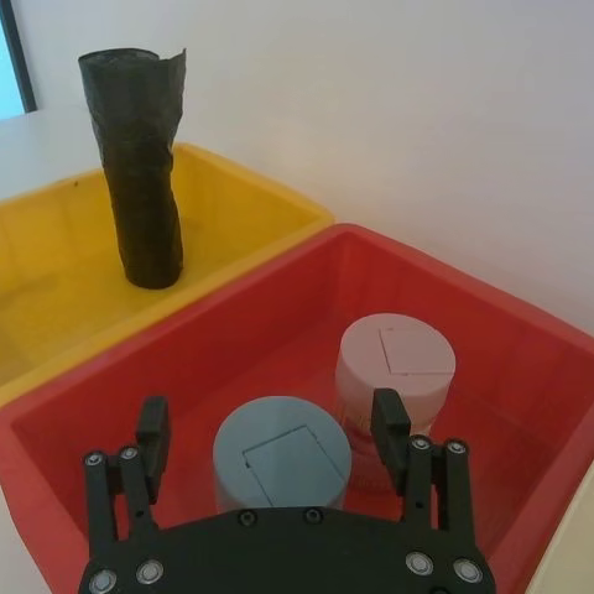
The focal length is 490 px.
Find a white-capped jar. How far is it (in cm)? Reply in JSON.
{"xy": [396, 365], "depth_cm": 20.5}
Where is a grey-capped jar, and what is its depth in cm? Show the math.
Location: (282, 452)
Endpoints: (213, 452), (350, 451)
Apparent size = √((350 - 213)² + (452 - 451)²) = 137 px
Real size ≈ 5.0 cm
Distance = focal length × real size / apparent size = 490 × 5.0 / 137 = 17.9 cm
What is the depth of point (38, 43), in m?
0.68
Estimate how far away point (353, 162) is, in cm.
36.9
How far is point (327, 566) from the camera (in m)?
0.10
